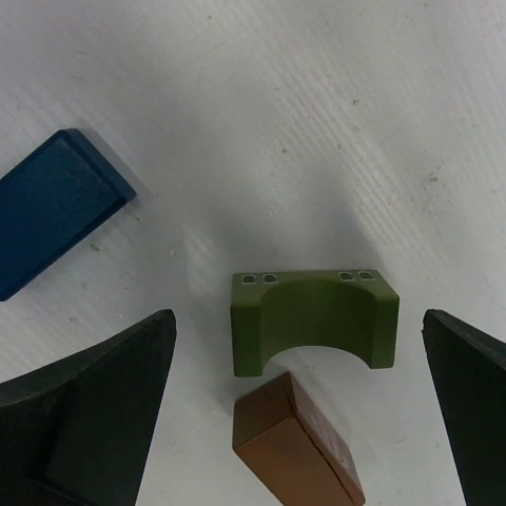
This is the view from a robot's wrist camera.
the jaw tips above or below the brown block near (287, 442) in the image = Above
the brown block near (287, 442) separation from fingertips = 2 inches
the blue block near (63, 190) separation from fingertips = 3 inches
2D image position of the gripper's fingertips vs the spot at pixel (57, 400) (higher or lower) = Higher
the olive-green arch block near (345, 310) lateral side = Right
